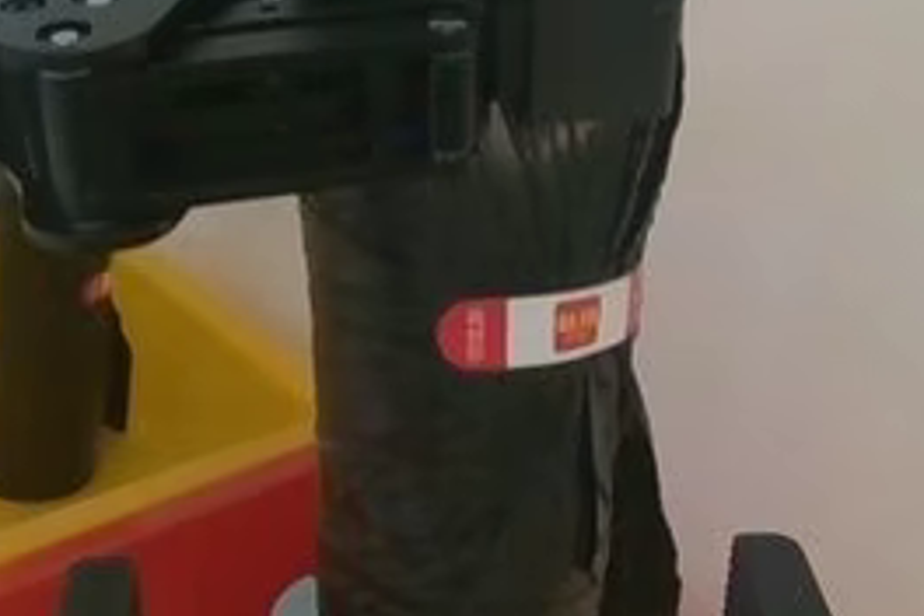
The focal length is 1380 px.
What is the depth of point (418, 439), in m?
0.190
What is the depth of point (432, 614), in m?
0.204
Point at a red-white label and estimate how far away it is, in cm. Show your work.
Location: (533, 330)
Endpoints: (439, 345), (639, 312)
Size in the image = √((639 - 439)² + (345 - 312)²) = 203 px
True size ≈ 2.9 cm
Depth = focal length × true size / size in the image = 1380 × 2.9 / 203 = 19.7 cm
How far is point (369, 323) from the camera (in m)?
0.185
